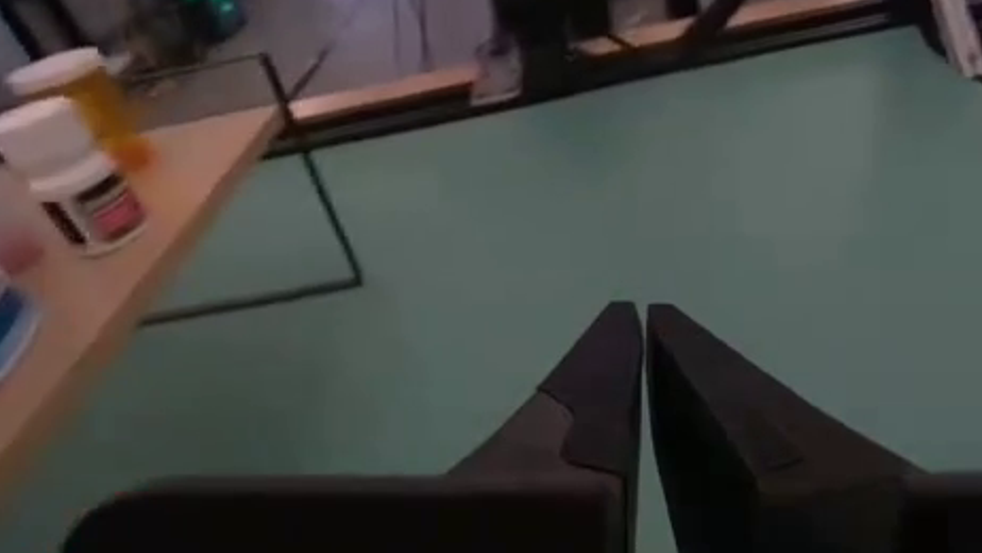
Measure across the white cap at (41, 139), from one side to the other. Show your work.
Physical span ~ 3.1 cm
Edges: (24, 105), (57, 169)
Span in the image = sqrt((57 - 24)**2 + (169 - 105)**2) = 72 px
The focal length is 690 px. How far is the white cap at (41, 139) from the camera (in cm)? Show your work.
Distance = focal length * physical span / span in the image = 690 * 3.1 / 72 = 29.7 cm
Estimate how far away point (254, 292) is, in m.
0.54
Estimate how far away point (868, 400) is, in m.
0.35
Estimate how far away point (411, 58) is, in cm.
316.2
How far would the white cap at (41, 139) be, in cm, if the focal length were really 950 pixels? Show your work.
Distance = focal length * physical span / span in the image = 950 * 3.1 / 72 = 40.9 cm
